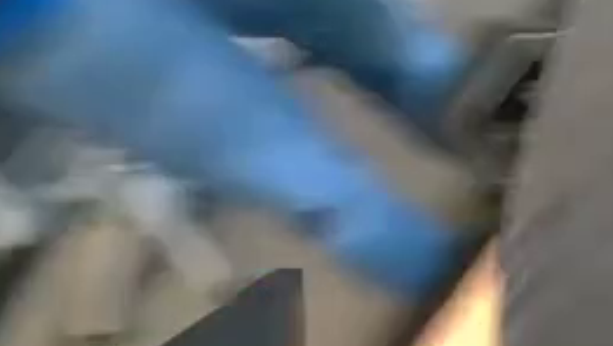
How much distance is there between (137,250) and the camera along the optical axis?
1978mm

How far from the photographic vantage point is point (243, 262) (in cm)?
171.7

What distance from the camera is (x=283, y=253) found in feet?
5.42

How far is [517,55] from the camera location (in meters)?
0.26

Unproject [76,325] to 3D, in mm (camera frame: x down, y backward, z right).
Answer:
(380, -1970, -565)

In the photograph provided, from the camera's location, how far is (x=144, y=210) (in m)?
1.85

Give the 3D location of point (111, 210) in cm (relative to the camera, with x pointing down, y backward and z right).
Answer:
(9.6, -201.8, -49.1)

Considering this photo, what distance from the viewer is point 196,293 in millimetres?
1765

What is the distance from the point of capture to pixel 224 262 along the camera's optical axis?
5.770ft

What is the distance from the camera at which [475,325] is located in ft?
0.87

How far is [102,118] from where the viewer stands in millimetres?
750
